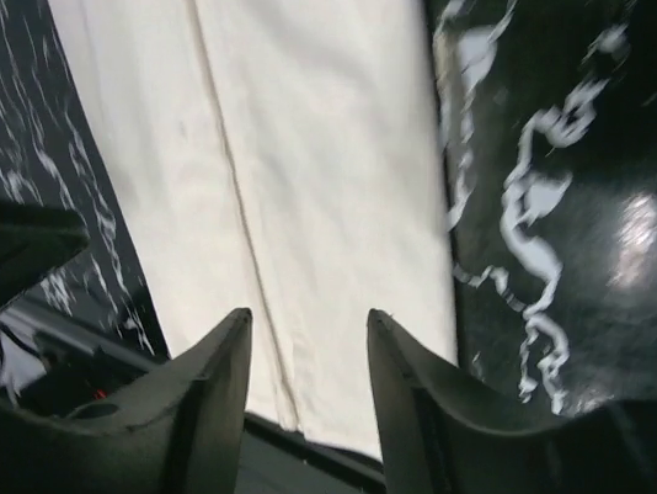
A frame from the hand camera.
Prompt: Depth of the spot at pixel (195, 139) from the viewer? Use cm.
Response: Around 28.9 cm.

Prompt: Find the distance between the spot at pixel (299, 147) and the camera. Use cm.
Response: Roughly 24.8 cm from the viewpoint.

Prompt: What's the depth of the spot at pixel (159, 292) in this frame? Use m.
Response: Maybe 0.381 m.

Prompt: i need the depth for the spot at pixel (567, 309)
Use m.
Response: About 0.211 m from the camera.

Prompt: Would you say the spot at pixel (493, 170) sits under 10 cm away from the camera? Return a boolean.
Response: False

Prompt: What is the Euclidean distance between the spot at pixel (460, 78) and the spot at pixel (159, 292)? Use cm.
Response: Approximately 28.5 cm.

